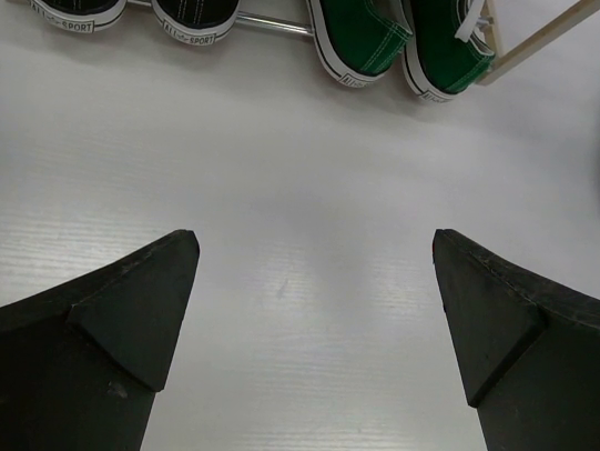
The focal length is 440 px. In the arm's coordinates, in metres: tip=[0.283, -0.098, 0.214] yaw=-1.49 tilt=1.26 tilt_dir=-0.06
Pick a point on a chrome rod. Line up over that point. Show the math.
Chrome rod: pixel (302, 28)
Where the gripper would land: (219, 295)
Gap right in the picture ≈ 0.050 m
Gap up in the picture ≈ 0.237 m
Picture right, in the arm's axes = (cos(yaw), sin(yaw)) = (cos(-1.49), sin(-1.49)) = (0.081, -0.997)
Picture up, in the arm's axes = (-sin(yaw), cos(yaw)) = (0.997, 0.081)
Move = gap right × picture right + gap up × picture up = 0.050 × (0.081, -0.997) + 0.237 × (0.997, 0.081) = (0.240, -0.031) m
Target = tip + move = (0.283, -0.098) + (0.240, -0.031) = (0.523, -0.129) m
Distance to move = √(0.240² + (-0.031)²) = 0.242 m
Lined up before moving (within 0.02 m)? 0.242 ≥ 0.02, so no
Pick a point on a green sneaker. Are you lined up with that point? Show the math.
Green sneaker: pixel (358, 42)
Where the gripper would land: (219, 295)
Gap right in the picture ≈ 0.083 m
Gap up in the picture ≈ 0.196 m
Picture right, in the arm's axes = (cos(yaw), sin(yaw)) = (cos(-1.49), sin(-1.49)) = (0.081, -0.997)
Picture up, in the arm's axes = (-sin(yaw), cos(yaw)) = (0.997, 0.081)
Move = gap right × picture right + gap up × picture up = 0.083 × (0.081, -0.997) + 0.196 × (0.997, 0.081) = (0.202, -0.067) m
Target = tip + move = (0.283, -0.098) + (0.202, -0.067) = (0.485, -0.165) m
Distance to move = √(0.202² + (-0.067)²) = 0.213 m
Lined up (within 0.02 m)? 0.213 ≥ 0.02, so no
